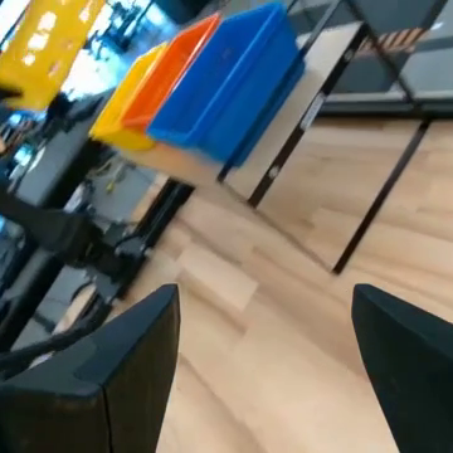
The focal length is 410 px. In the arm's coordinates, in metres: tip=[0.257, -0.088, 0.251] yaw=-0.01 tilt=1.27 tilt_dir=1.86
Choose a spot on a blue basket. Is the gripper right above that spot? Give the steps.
Blue basket: pixel (206, 115)
Spot straight below the gripper: right of the picture
Offset right in the picture ≈ -0.083 m
Offset up in the picture ≈ 0.251 m
Picture right, in the arm's axes = (cos(yaw), sin(yaw)) = (cos(-0.01), sin(-0.01)) = (1.000, -0.010)
Picture up, in the arm's axes = (-sin(yaw), cos(yaw)) = (0.010, 1.000)
Move = offset right × picture right + offset up × picture up = -0.083 × (1.000, -0.010) + 0.251 × (0.010, 1.000) = (-0.080, 0.252) m
Target = tip + move = (0.257, -0.088) + (-0.080, 0.252) = (0.177, 0.164) m
Length of the move = √((-0.080)² + 0.252²) = 0.264 m
Lined up (within 0.02 m)? 0.264 ≥ 0.02, so no
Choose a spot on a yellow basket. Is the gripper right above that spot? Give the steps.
Yellow basket: pixel (37, 58)
Spot straight below the gripper: right of the picture
Offset right in the picture ≈ -0.212 m
Offset up in the picture ≈ 0.362 m
Picture right, in the arm's axes = (cos(yaw), sin(yaw)) = (cos(-0.01), sin(-0.01)) = (1.000, -0.010)
Picture up, in the arm's axes = (-sin(yaw), cos(yaw)) = (0.010, 1.000)
Move = offset right × picture right + offset up × picture up = -0.212 × (1.000, -0.010) + 0.362 × (0.010, 1.000) = (-0.208, 0.364) m
Target = tip + move = (0.257, -0.088) + (-0.208, 0.364) = (0.049, 0.276) m
Length of the move = √((-0.208)² + 0.364²) = 0.419 m
Lined up (within 0.02 m)? 0.419 ≥ 0.02, so no
